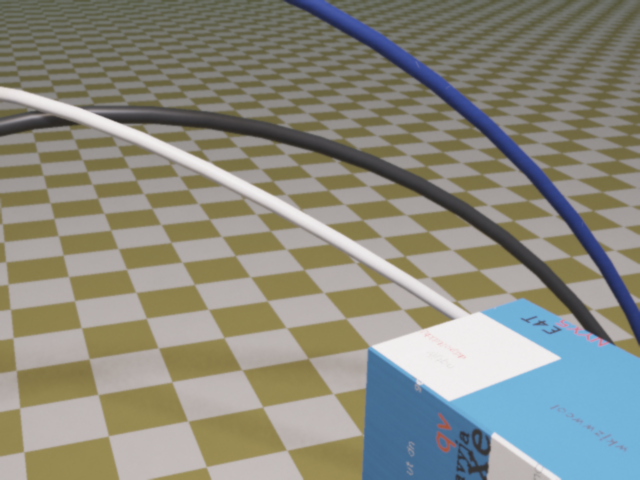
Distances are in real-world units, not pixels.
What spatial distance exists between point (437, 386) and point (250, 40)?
1.79 metres

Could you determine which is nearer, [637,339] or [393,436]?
[393,436]

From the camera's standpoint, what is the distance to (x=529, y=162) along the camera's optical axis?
37.0 centimetres

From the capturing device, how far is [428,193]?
426mm

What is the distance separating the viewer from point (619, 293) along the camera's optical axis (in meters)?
0.41

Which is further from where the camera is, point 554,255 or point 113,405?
point 554,255

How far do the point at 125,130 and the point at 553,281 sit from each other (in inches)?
9.10

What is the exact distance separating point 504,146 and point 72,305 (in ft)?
1.47

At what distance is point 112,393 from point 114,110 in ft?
0.88

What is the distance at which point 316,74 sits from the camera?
159.7cm

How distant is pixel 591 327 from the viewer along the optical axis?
17.75 inches

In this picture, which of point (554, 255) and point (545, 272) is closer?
point (545, 272)

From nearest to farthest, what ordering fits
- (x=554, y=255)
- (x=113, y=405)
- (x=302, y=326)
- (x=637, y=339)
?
(x=637, y=339), (x=113, y=405), (x=302, y=326), (x=554, y=255)

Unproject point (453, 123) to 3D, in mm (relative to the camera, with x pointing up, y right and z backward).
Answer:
(173, 198, -1278)

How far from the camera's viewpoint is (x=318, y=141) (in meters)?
0.40

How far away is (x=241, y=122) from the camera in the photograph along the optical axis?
0.39m

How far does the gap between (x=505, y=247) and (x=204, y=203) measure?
54.1 centimetres

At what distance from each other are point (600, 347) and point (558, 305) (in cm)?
48.1

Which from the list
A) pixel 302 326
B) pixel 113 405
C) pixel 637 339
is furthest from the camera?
pixel 302 326

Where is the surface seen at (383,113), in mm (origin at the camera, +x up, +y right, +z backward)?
(195, 98, -1327)

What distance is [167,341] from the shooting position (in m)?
0.65

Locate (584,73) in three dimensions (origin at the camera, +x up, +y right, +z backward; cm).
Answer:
(31.9, 50.7, -165.4)

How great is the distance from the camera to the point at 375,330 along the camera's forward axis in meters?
0.67
